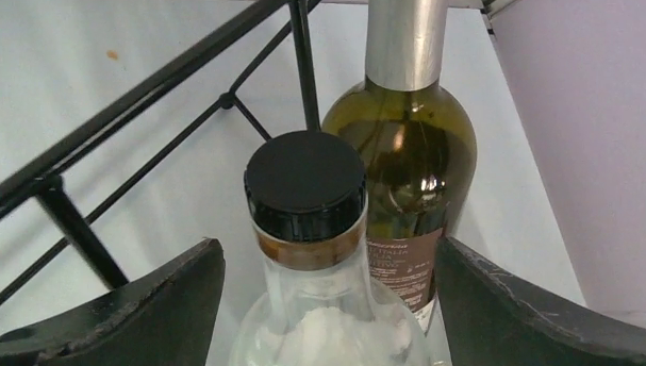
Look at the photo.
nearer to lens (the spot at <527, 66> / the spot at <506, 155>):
The spot at <506, 155>
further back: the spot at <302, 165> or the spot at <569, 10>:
The spot at <569, 10>
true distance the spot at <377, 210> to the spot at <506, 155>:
390 mm
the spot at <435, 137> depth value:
186 mm
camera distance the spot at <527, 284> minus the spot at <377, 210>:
-95 mm
